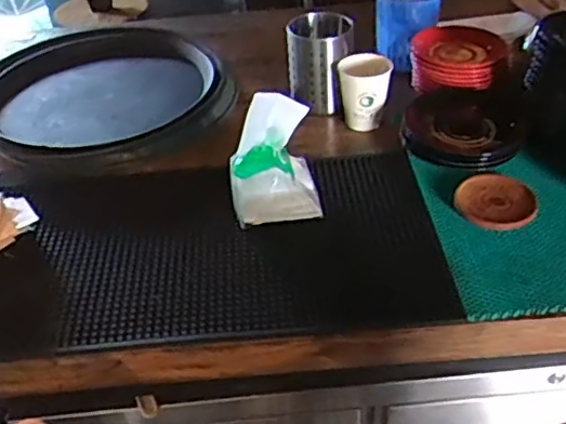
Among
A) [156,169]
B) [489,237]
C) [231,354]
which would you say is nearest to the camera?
[231,354]

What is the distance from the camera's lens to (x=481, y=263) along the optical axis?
756mm

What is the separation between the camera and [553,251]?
77.4 cm

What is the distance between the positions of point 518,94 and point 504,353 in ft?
1.27

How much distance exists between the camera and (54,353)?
2.232ft

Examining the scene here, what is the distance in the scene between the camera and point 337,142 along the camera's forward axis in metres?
0.99

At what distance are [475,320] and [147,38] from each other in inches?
29.77

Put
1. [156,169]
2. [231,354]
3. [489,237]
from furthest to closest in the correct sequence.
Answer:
[156,169] > [489,237] > [231,354]

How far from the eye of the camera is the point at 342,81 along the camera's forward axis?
954 millimetres

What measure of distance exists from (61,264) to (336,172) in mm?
357

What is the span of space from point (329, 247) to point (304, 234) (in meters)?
0.04

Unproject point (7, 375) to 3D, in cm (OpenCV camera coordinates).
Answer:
(-28.9, 17.2, 69.5)

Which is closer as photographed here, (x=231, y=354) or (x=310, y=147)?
(x=231, y=354)

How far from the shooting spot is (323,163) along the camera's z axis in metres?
0.88

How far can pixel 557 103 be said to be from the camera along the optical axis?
90.2 centimetres

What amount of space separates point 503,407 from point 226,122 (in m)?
0.56

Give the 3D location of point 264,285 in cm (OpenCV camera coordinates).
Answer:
(-2.0, 8.0, 72.4)

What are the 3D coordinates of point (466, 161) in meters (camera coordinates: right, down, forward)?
(0.239, -0.065, 0.862)

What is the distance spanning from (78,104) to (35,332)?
0.43m

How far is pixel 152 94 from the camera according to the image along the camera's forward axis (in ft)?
3.40

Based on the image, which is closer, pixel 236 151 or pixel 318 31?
pixel 236 151

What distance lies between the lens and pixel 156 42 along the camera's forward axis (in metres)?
1.15
